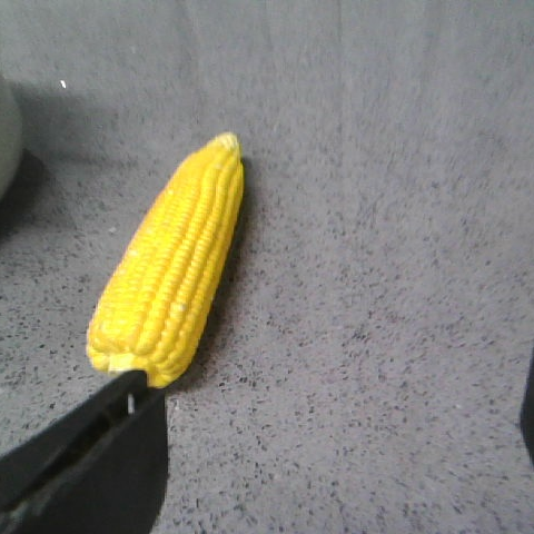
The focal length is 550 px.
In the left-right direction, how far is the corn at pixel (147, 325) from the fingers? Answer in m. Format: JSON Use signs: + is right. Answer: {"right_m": -0.086}
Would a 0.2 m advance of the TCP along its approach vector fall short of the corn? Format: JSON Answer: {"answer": false}
